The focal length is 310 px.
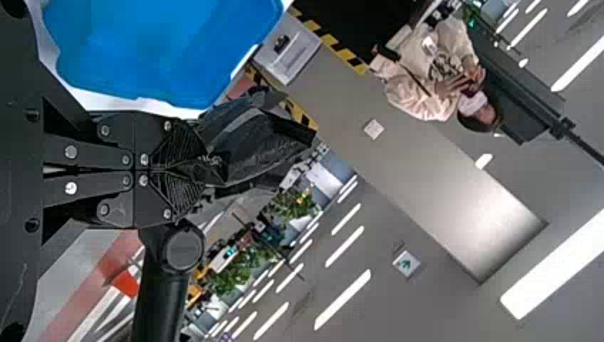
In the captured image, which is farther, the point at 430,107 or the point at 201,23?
the point at 430,107

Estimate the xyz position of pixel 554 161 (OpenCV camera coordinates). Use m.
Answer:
(2.278, -0.074, 2.754)

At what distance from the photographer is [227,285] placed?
260.59 inches

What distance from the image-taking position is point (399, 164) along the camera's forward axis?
96.25 inches

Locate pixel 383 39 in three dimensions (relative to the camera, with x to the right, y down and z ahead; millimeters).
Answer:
(410, -658, 1543)

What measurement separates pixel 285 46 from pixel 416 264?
2.582m

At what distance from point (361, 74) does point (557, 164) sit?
1.938 m

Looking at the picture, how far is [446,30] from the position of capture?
4.733 ft

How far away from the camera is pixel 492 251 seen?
93.31 inches

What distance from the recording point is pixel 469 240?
94.05 inches

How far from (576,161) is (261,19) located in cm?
311.9

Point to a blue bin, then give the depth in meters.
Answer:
[164, 49], 0.485 meters

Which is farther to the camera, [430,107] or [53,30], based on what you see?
[430,107]

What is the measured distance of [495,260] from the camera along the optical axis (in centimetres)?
237.4

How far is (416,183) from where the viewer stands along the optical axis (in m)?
2.428

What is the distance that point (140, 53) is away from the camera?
0.448 m

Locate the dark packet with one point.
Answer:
[255, 146]

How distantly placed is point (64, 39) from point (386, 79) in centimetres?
153.3
